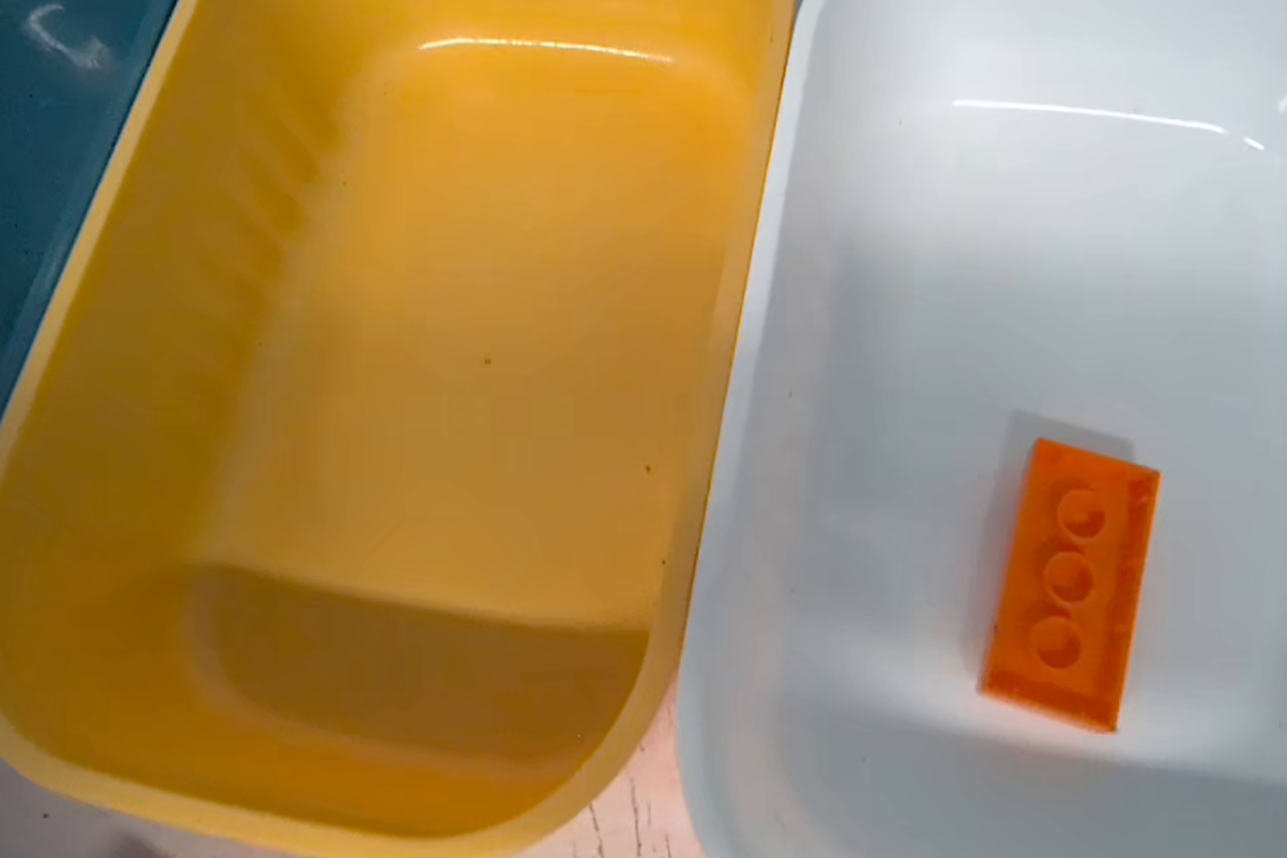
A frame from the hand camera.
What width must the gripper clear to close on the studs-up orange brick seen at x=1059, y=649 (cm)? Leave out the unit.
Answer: 3
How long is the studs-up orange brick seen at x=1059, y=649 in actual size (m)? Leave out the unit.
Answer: 0.06
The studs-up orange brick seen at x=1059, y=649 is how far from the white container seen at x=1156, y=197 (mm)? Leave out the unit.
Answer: 133
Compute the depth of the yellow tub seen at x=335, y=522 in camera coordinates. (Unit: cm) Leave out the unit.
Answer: 26
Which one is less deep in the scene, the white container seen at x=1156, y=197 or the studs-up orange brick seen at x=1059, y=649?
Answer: studs-up orange brick
